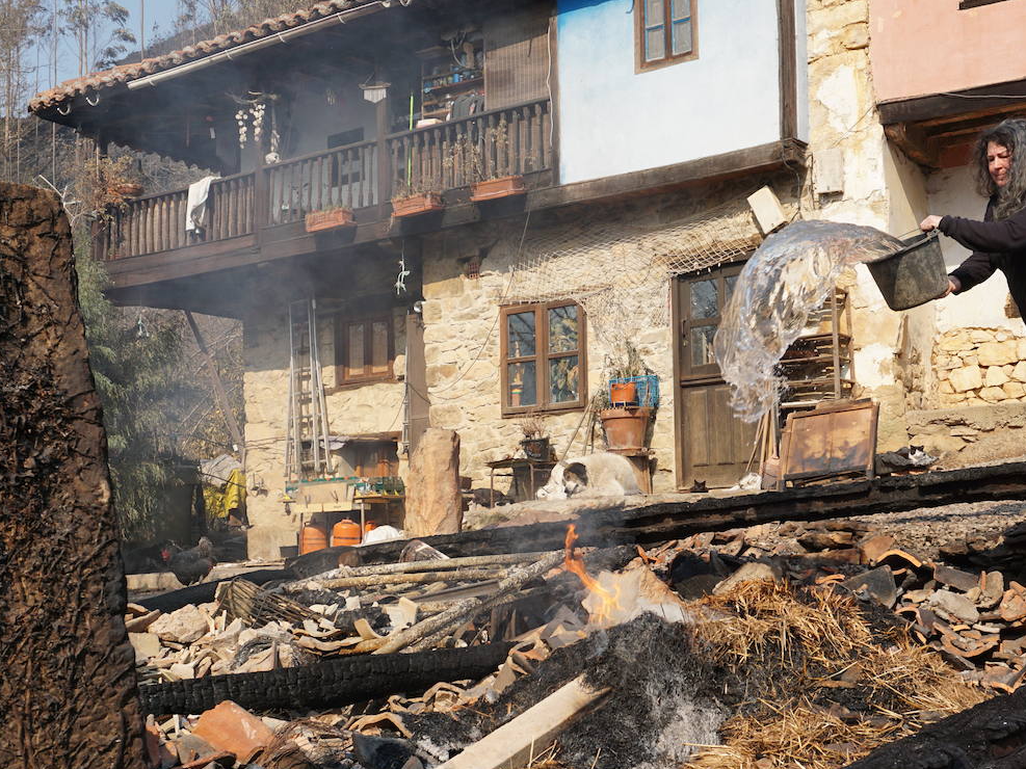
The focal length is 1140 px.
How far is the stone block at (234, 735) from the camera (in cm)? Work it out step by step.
Edge pixels: (203, 712), (266, 750)
Actual size ~ 30.8 cm
Apparent size = sqrt((266 - 203)**2 + (750 - 712)**2) = 74 px
Depth = focal length * actual size / apparent size = 1140 * 30.8 / 74 = 474.5 cm
